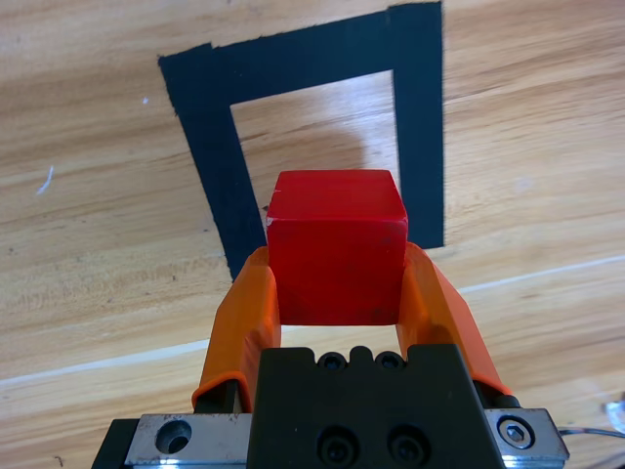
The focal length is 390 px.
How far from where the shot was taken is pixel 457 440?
0.204ft

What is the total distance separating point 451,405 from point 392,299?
0.056m

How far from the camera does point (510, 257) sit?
0.190 meters

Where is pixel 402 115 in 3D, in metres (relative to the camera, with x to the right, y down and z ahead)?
(0.036, -0.048, 0.152)

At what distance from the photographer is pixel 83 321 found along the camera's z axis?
185 mm

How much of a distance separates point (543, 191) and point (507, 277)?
0.047 m

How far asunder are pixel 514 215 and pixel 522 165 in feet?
0.080

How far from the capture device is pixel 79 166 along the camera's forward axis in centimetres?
15.0

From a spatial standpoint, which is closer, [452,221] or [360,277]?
[360,277]

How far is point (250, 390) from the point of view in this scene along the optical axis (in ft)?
0.293

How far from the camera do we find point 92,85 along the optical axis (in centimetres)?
13.7

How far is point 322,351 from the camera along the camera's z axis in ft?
0.679

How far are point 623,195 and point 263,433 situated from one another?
0.200 metres

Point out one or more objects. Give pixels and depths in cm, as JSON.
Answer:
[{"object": "black tape square", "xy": [216, 157], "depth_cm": 15.4}, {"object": "red cube", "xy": [337, 245], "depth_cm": 11.4}]

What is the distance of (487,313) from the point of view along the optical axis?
20.6 cm

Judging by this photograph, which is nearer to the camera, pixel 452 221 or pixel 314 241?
pixel 314 241

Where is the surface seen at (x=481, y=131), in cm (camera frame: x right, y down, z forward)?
(7.1, -4.4, 15.8)
